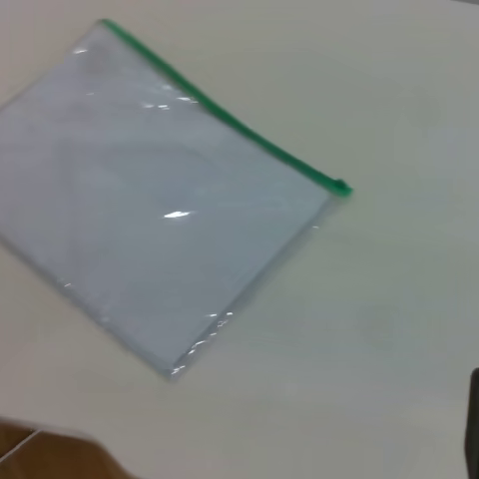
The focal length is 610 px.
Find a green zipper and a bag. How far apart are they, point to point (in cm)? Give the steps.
Green zipper: pixel (220, 110), depth ≈ 59.7 cm
Bag: pixel (160, 200), depth ≈ 54.2 cm
Offset in the image plane ≈ 10.3 cm
Depth offset = 59.7 - 54.2 = 5.5 cm
Total distance = √(offset in the image plane² + depth offset²) = √(10.3² + 5.5²) = 11.7 cm
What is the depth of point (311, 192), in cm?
55.8
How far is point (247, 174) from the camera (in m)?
0.563
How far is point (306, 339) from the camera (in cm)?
48.7
